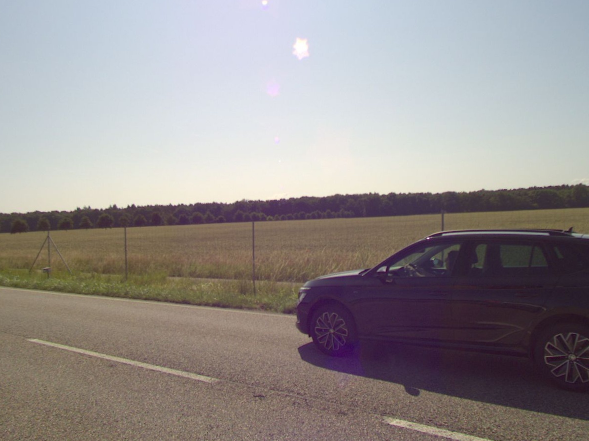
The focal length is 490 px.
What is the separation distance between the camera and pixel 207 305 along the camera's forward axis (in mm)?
11165

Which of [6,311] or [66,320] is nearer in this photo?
[66,320]

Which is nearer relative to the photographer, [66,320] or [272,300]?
[66,320]

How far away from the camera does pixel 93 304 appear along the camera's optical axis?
13184 mm

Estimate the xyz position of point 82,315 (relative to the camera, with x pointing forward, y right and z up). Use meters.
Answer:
(11.37, -5.00, -2.15)

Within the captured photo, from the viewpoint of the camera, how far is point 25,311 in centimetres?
1217

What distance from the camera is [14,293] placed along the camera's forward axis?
53.2 feet

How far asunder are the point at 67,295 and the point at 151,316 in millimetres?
4970

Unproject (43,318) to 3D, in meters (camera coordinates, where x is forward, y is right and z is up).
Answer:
(10.92, -5.68, -2.14)

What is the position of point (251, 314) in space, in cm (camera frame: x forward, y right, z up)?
(1026, -92, -192)

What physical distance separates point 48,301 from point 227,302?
5.78 m

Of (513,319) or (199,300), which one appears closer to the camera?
(513,319)

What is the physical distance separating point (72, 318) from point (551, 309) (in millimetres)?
9584

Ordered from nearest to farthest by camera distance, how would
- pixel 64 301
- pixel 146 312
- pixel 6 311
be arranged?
pixel 146 312, pixel 6 311, pixel 64 301

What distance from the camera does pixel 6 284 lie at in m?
20.4

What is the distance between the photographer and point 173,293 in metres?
14.6

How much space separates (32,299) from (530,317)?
48.1 ft

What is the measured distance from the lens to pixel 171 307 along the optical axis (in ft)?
37.9

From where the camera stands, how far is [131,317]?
427 inches

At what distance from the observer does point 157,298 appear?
12.5m

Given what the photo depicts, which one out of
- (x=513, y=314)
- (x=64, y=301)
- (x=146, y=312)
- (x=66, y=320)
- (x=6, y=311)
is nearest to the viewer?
(x=513, y=314)

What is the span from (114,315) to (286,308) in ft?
13.0

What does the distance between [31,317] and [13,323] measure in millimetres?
572
